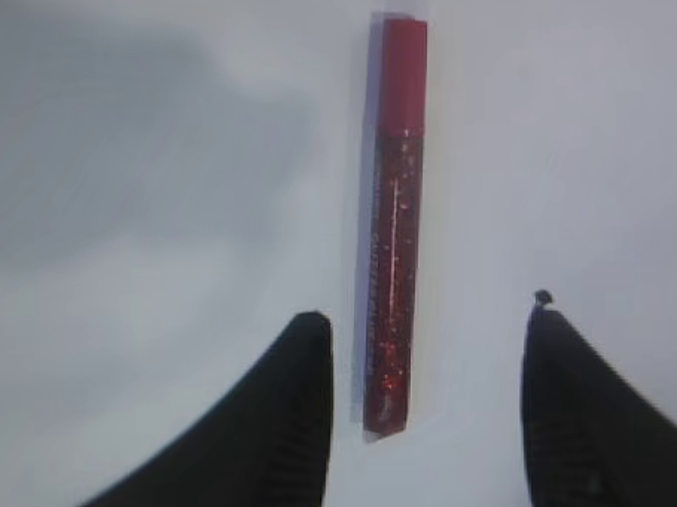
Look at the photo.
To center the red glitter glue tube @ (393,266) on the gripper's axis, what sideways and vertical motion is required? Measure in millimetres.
10 mm to the left and 30 mm down.
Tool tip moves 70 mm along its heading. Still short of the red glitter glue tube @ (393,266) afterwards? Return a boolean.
True
